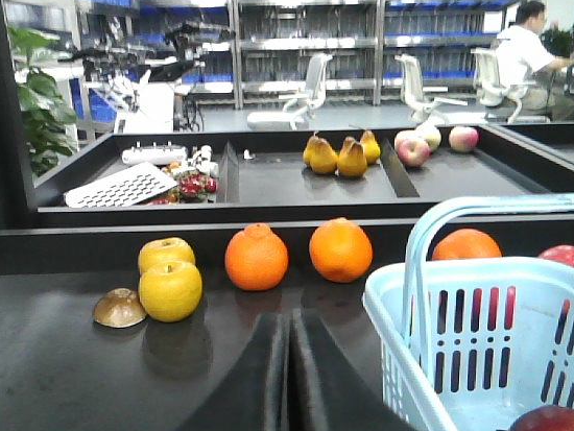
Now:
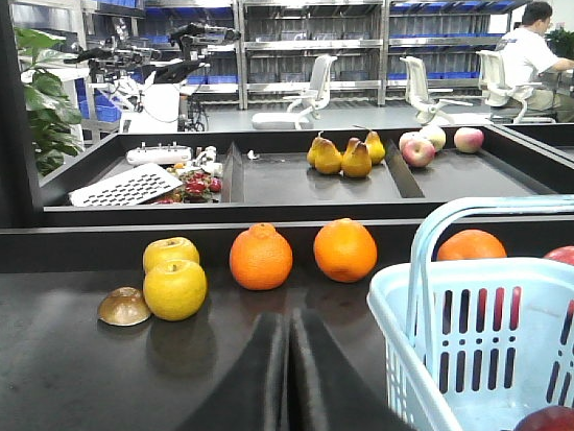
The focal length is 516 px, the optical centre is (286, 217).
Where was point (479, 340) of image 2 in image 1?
[474, 340]
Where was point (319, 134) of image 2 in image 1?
[315, 133]
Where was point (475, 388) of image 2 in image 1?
[470, 388]
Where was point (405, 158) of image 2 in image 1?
[400, 157]
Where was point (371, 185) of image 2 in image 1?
[366, 184]
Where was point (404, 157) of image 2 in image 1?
[399, 156]
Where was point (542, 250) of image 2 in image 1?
[536, 250]
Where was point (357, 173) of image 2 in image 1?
[352, 173]
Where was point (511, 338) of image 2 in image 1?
[506, 338]
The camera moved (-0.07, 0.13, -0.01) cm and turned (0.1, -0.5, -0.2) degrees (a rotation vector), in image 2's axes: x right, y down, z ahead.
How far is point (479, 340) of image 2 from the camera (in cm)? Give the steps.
In image 1: (474, 340)
Lens distortion: small
Corrected for the turn = (474, 340) rotated by (-0.1, 0.5, 0.2) degrees = (479, 342)
Parallax in y = 342 - 340 = 2 px, too small to triangulate
Depth by eye ≈ 49.5 cm
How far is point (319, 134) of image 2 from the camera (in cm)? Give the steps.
In image 1: (315, 133)
Lens distortion: small
Corrected for the turn = (315, 133) rotated by (-0.1, 0.5, 0.2) degrees = (320, 134)
Parallax in x = 320 - 319 = 1 px, too small to triangulate
Depth by eye ≈ 154.3 cm
